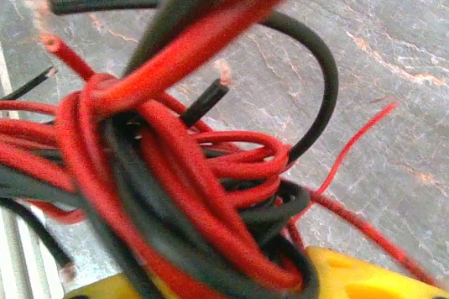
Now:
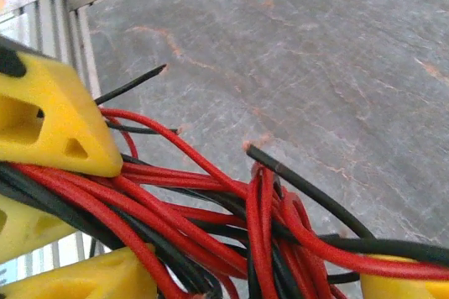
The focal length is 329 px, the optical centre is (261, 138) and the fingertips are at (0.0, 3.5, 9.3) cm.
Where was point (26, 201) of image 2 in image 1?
out of view
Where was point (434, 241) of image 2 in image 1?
[359, 214]
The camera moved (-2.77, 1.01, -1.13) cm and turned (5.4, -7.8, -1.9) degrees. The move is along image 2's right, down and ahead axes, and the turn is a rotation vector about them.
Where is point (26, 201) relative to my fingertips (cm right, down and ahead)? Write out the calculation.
Match in image 1: out of view, so can't triangulate
Depth by eye ~ 7.9 cm
Right of the camera = (x - centre x) * depth / focal length = (26 - 261) * 7.9 / 329 = -5.6 cm
Down from the camera = (y - centre y) * depth / focal length = (201 - 138) * 7.9 / 329 = 1.5 cm
Offset = (right, down, depth) - fingertips = (-5.6, 1.5, 7.9) - (0.0, 3.5, 9.3) = (-5.6, -2.0, -1.4) cm
Between the fingers? no
